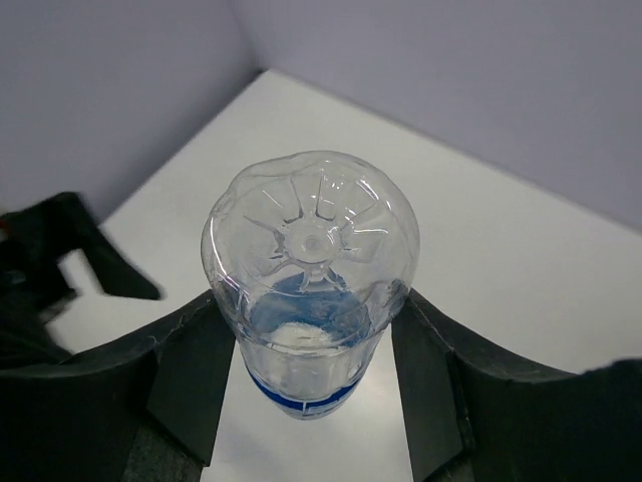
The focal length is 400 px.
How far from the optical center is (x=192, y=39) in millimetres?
840

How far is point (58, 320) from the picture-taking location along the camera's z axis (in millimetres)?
712

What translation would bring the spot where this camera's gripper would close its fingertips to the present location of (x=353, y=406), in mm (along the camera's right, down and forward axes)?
(37, 203, 371)

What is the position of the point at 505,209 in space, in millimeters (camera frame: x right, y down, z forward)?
(269, -44, 601)

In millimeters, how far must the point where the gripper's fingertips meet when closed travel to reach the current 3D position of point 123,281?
274

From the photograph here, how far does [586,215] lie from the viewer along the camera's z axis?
1.835ft

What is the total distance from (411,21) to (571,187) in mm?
313

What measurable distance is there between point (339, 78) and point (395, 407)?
1.847 ft

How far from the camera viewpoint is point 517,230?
581 mm

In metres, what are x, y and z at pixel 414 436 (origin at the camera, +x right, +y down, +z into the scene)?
(0.022, 0.052, 0.102)

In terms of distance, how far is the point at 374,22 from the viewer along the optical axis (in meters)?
0.563

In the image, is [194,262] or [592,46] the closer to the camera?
[592,46]

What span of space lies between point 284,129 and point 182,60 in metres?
0.279

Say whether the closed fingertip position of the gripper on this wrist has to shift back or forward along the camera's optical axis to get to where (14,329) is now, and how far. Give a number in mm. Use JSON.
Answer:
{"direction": "forward", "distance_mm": 130}

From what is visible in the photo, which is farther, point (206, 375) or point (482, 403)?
point (206, 375)

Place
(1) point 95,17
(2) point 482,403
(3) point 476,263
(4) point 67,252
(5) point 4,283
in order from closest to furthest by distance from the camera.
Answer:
(2) point 482,403, (5) point 4,283, (4) point 67,252, (3) point 476,263, (1) point 95,17

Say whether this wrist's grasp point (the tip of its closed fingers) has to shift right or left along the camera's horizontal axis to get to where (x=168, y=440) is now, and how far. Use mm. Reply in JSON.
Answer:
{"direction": "left", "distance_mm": 28}

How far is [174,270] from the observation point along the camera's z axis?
2.304 ft

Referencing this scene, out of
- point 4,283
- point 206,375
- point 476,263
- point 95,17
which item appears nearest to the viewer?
point 206,375

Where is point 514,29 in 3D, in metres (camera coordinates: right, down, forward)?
(0.203, -0.229, 0.428)

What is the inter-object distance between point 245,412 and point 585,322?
0.470 m

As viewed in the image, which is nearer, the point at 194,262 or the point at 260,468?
the point at 260,468

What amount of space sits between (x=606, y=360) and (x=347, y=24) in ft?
1.922

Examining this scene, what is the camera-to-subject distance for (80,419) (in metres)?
0.055

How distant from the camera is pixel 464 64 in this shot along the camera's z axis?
50.8 centimetres

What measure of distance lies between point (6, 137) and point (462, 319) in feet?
2.683

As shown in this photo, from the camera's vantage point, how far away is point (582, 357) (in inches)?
18.95
